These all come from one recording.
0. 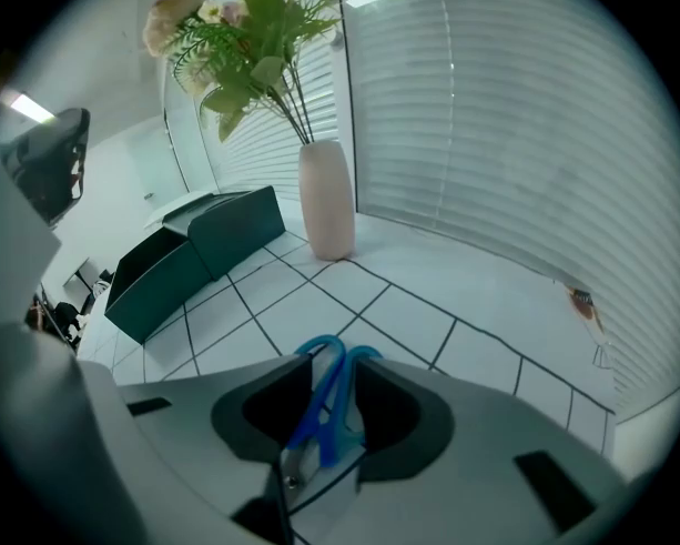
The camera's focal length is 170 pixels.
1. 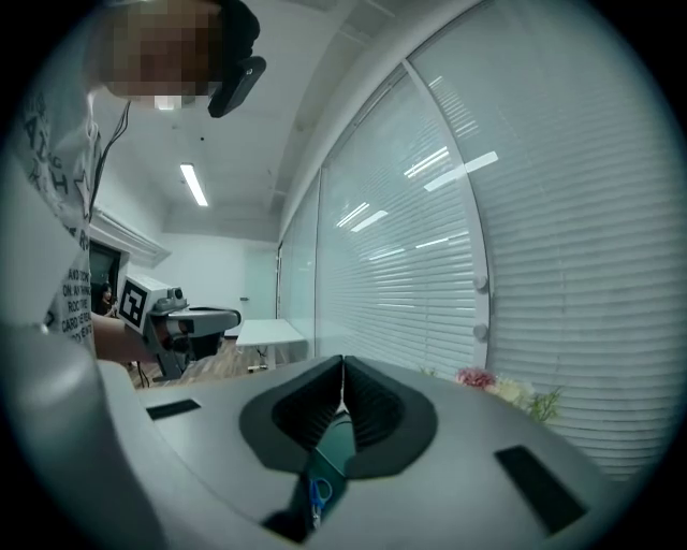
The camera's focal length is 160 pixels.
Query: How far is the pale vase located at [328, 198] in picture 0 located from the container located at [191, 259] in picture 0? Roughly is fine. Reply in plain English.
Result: I'd say 17 centimetres.
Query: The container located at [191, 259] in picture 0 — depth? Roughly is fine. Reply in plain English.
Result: 16 centimetres, roughly.
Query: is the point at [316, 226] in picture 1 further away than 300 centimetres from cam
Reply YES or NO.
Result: NO
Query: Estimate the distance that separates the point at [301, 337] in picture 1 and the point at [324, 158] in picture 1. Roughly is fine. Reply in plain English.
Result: About 166 centimetres apart.
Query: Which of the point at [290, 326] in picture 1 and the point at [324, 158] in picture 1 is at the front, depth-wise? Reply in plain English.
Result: The nearer one is the point at [324, 158] in picture 1.
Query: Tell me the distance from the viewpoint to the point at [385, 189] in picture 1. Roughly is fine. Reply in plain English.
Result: Close to 62 centimetres.
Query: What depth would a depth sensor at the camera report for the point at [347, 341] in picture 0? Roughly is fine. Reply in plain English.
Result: I'd say 13 centimetres.
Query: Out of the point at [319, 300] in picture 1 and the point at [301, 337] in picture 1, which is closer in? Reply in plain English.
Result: That's the point at [319, 300] in picture 1.
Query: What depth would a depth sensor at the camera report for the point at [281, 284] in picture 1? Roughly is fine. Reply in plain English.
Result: The point at [281, 284] in picture 1 sits about 298 centimetres away.
